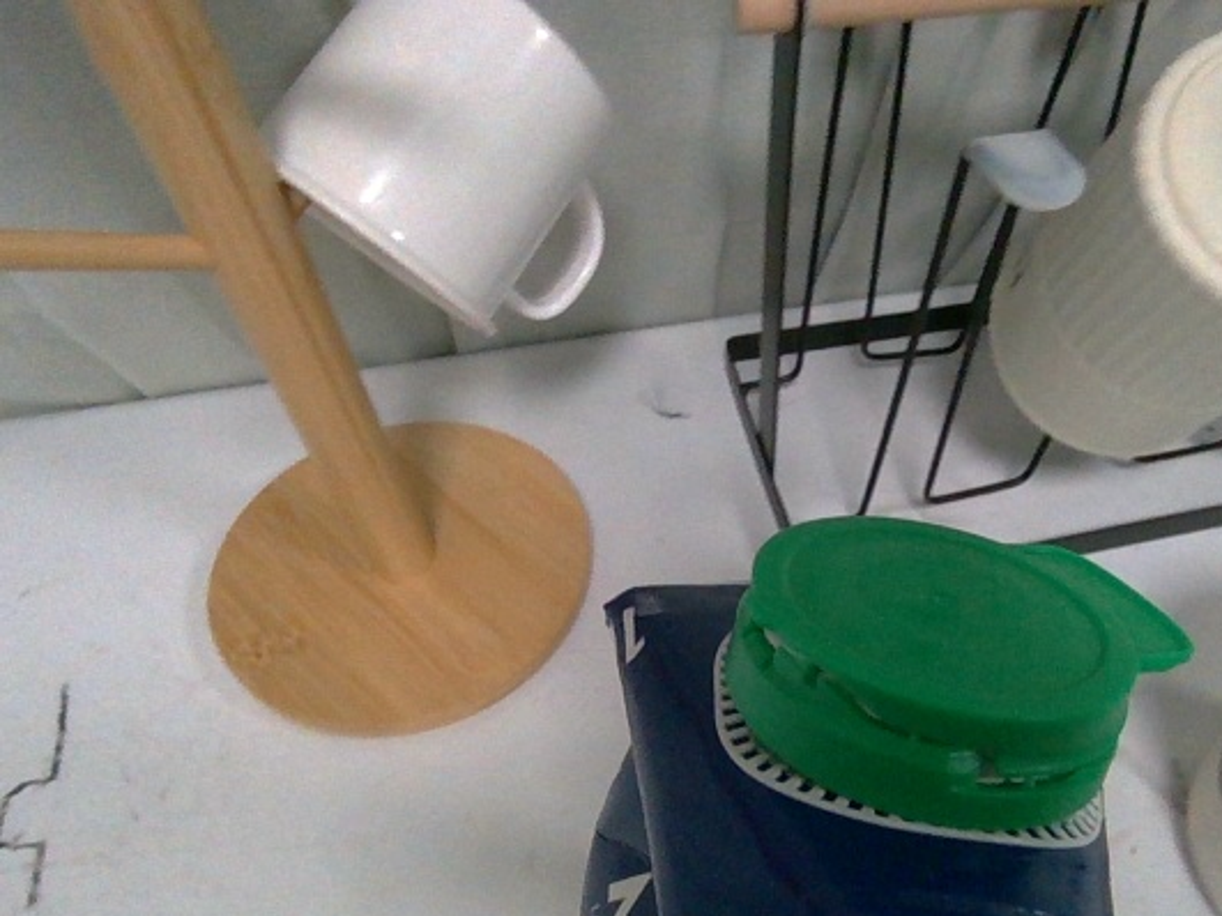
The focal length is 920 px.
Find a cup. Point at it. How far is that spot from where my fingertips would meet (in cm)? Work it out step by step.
Where the fingertips would meet: pixel (816, 760), depth ≈ 10.2 cm
Cup: pixel (443, 125), depth ≈ 20.7 cm
Ahead = object depth − fingertip depth = 20.7 − 10.2 = 10.5 cm
Right of the fingertips ≈ -7.6 cm
Down from the fingertips ≈ -12.2 cm
Total distance = √(ahead² + right² + down²) = √(10.5² + (-7.6)² + (-12.2)²) = 17.8 cm
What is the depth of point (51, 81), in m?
0.240
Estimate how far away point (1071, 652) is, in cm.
7.4
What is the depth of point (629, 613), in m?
0.092
